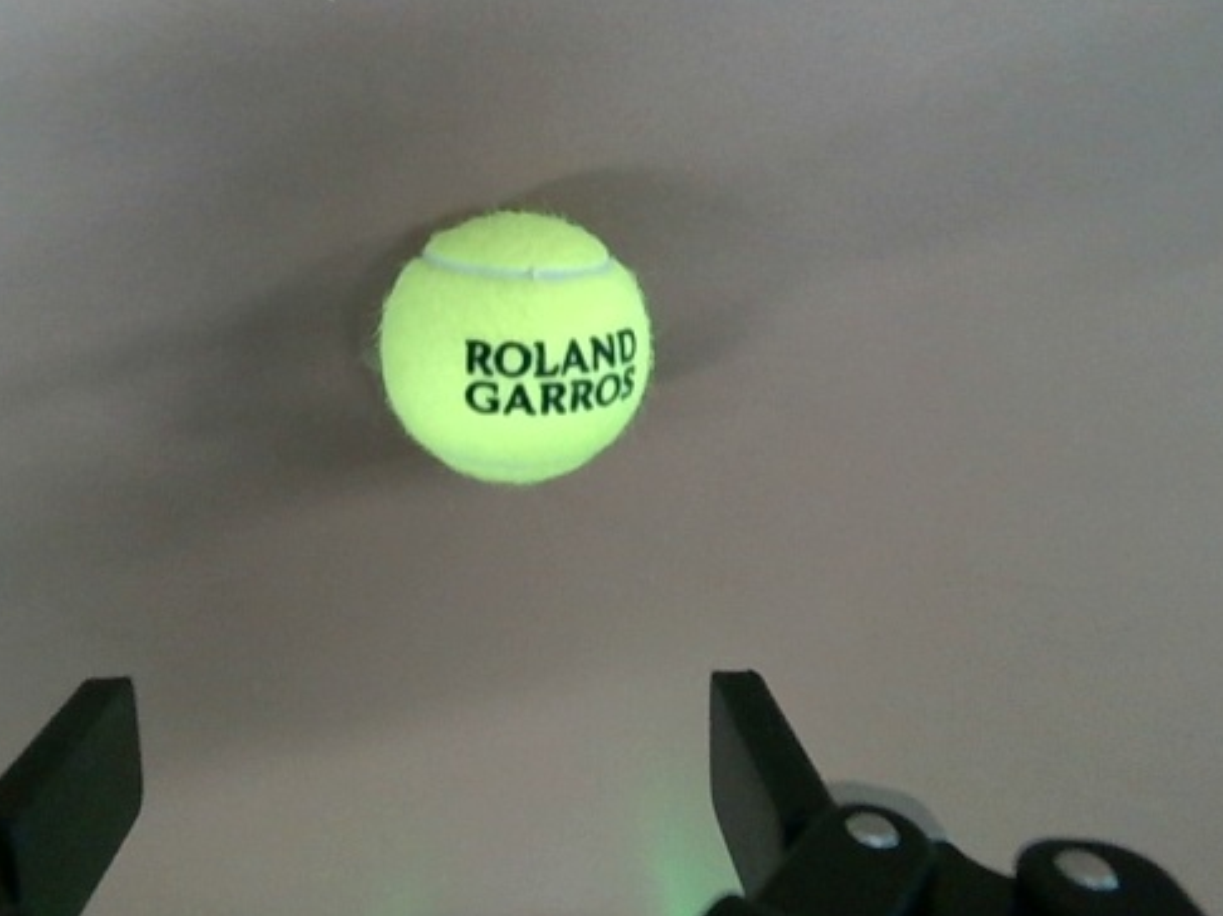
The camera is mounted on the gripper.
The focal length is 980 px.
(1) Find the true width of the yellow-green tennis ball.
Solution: 6.5 centimeters
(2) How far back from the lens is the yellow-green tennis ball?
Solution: 21.8 centimeters
